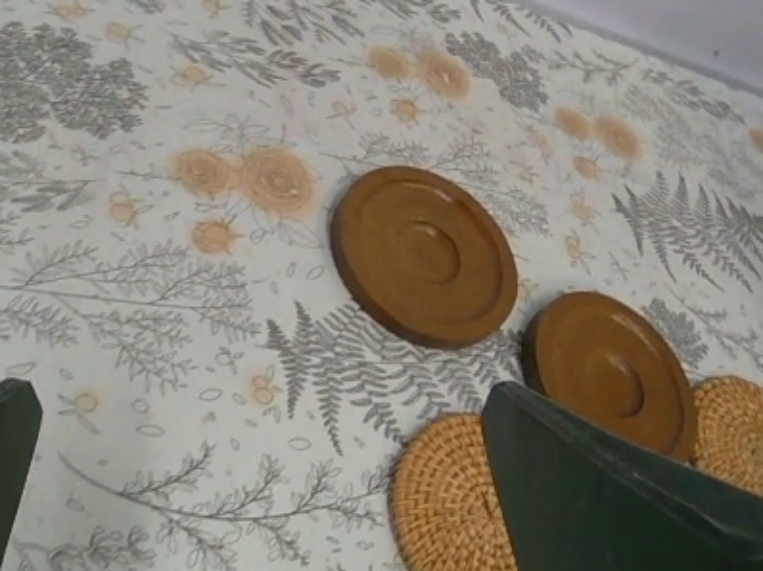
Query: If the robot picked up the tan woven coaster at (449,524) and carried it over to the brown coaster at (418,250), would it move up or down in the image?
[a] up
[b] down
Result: a
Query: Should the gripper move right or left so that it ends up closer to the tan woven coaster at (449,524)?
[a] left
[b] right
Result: b
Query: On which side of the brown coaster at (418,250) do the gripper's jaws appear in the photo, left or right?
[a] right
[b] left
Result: b
